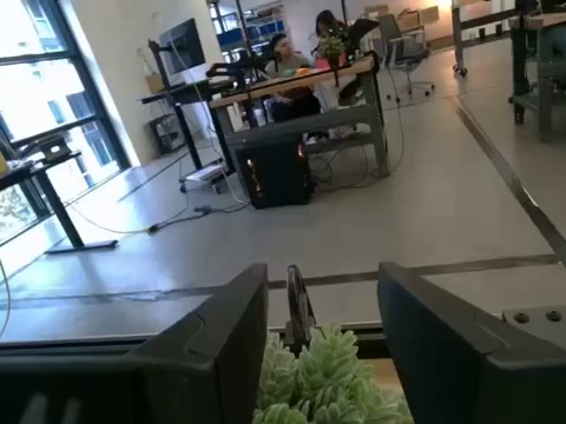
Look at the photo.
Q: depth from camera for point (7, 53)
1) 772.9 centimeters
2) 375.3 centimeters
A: 2) 375.3 centimeters
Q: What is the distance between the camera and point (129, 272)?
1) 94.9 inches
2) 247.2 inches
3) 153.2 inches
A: 1) 94.9 inches
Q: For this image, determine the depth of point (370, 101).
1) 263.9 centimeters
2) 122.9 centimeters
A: 1) 263.9 centimeters
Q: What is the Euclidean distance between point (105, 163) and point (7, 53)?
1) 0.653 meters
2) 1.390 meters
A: 2) 1.390 meters
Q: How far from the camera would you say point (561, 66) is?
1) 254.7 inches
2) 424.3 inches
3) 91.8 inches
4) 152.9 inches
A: 3) 91.8 inches
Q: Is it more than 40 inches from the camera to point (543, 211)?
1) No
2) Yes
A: 2) Yes
